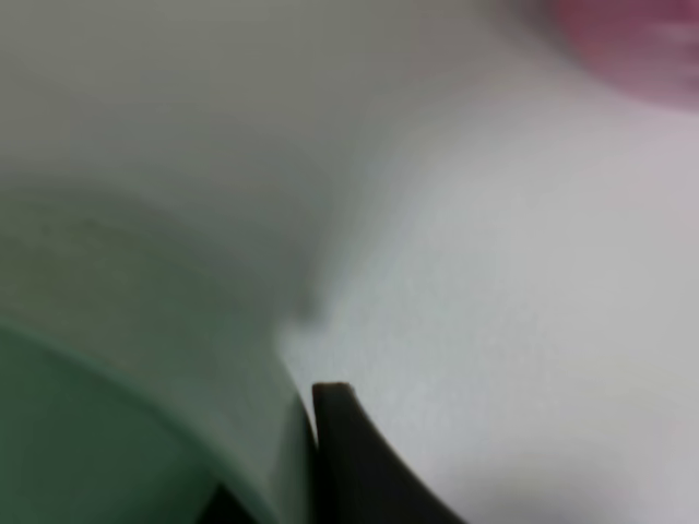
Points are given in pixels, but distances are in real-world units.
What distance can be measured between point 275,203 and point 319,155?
0.016 metres

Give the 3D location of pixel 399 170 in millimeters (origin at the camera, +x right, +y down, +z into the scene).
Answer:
(12, -23, 158)

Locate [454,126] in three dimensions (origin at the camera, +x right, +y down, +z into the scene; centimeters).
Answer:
(2.5, -3.3, 15.5)

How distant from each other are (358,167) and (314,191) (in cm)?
1.2

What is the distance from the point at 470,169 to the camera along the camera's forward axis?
158 millimetres

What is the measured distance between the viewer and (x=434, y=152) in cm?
15.7

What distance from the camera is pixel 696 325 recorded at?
0.564 feet

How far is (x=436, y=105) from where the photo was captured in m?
0.154

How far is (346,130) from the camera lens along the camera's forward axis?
0.155 metres

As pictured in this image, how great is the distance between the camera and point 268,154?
6.13 inches

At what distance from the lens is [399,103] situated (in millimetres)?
153

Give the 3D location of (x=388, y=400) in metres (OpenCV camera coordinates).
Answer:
(0.011, 0.035, 0.174)

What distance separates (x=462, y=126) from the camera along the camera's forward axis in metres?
0.155

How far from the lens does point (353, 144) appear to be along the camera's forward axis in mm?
156
